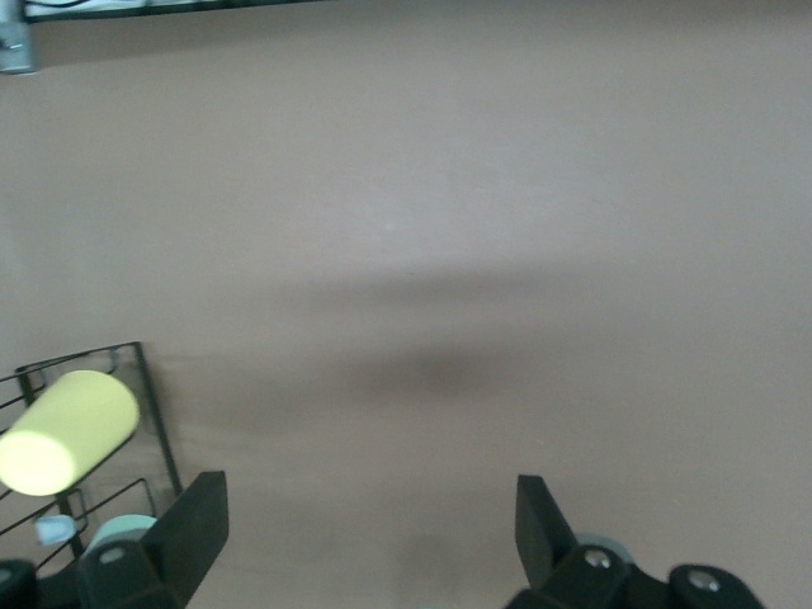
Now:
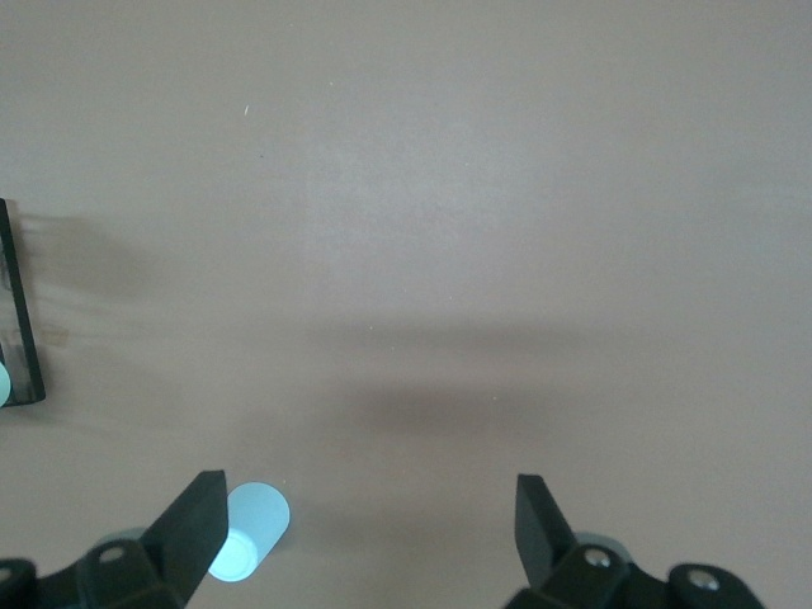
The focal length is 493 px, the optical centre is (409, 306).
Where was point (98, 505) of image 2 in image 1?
out of view
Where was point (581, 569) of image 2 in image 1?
on the gripper
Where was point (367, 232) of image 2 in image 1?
[530, 341]
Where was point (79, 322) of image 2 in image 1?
[226, 460]
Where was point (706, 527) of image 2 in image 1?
out of view
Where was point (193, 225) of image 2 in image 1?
[341, 350]
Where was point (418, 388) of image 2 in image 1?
[595, 498]
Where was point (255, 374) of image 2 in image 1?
[419, 498]
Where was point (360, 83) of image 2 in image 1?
[512, 183]
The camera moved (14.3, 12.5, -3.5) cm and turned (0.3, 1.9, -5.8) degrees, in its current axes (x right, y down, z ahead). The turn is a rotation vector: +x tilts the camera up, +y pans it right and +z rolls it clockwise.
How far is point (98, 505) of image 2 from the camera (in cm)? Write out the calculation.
Same point in image 1: out of view, so can't triangulate
Depth by eye ≈ 56.4 cm
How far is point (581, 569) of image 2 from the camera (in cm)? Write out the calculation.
Same point in image 1: it moves with the camera, so can't triangulate
Depth by eye ≈ 10.1 cm
